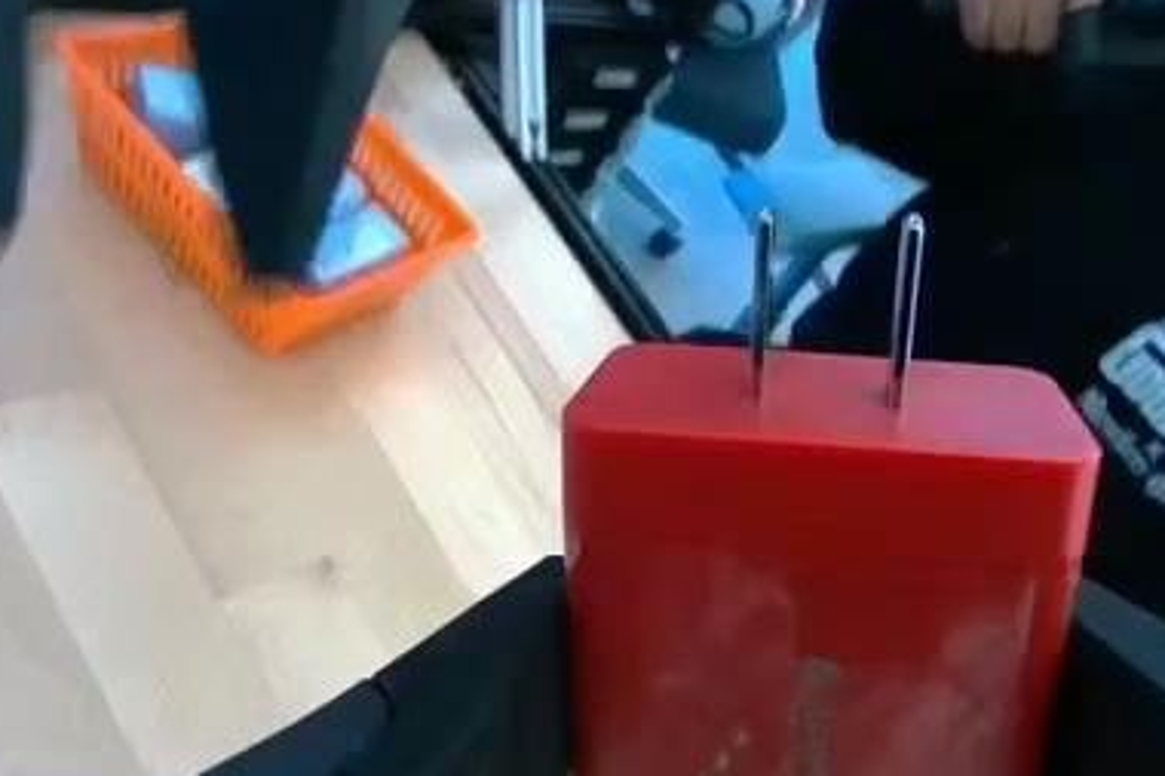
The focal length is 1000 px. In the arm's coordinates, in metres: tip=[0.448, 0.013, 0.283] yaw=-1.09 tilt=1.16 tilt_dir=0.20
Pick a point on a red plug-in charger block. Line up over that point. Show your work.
Red plug-in charger block: at (817, 648)
Where the gripper would land: (790, 603)
Gap right in the image: about -0.007 m (measured parallel to the ground, though from here the point appears right of the landing spot)
Gap up in the image: about -0.014 m
Image right, in the arm's axes = (cos(yaw), sin(yaw)) = (cos(-1.09), sin(-1.09)) = (0.462, -0.887)
Image up, in the arm's axes = (-sin(yaw), cos(yaw)) = (0.887, 0.462)
Move = gap right * image right + gap up * image up = -0.007 * (0.462, -0.887) + (-0.014) * (0.887, 0.462) = (-0.016, 0.000) m
New position = tip + move = (0.448, 0.013) + (-0.016, 0.000) = (0.432, 0.013) m
Length of the move = sqrt((-0.016)^2 + 0.000^2) = 0.016 m
Lined up already (within 0.02 m)? 0.016 < 0.02, so yes
